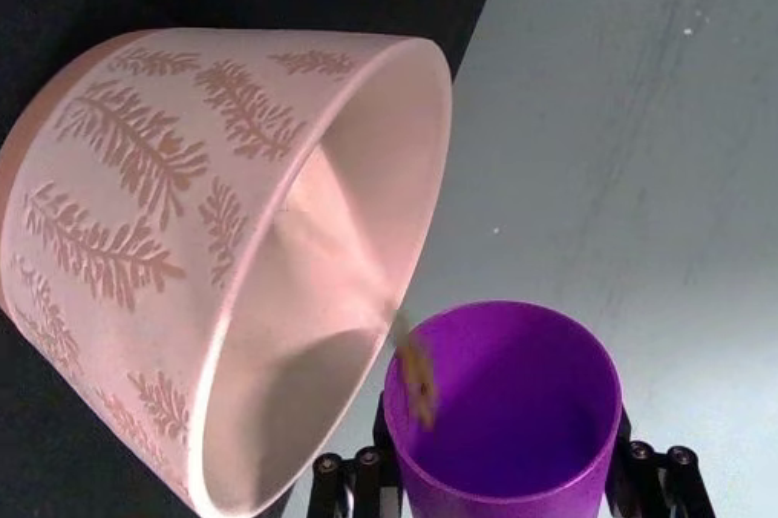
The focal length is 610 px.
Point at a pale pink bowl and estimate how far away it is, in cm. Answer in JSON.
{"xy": [210, 198], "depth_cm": 11.5}
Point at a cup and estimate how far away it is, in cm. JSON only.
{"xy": [513, 455], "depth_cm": 16.5}
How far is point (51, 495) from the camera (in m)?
0.205
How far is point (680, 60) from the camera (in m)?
0.755
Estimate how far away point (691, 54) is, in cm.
75.4
